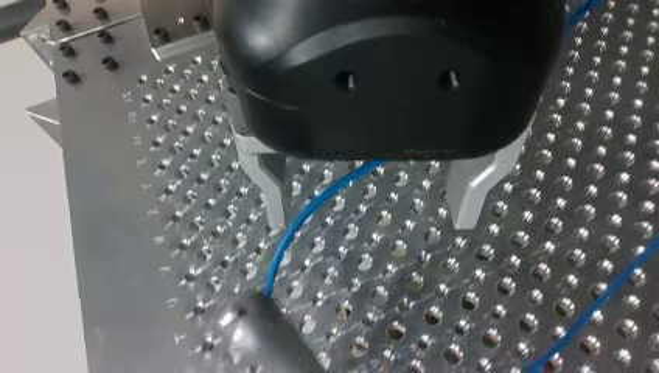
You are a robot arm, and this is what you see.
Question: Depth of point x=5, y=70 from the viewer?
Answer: Roughly 41.3 centimeters from the viewpoint.

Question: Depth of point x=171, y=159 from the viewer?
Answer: Roughly 30.0 centimeters from the viewpoint.

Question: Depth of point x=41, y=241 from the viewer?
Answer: Roughly 30.5 centimeters from the viewpoint.

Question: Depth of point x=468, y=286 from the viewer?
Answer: Roughly 24.2 centimeters from the viewpoint.

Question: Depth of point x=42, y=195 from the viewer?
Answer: Roughly 32.7 centimeters from the viewpoint.

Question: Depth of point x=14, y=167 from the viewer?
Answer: Roughly 34.1 centimeters from the viewpoint.

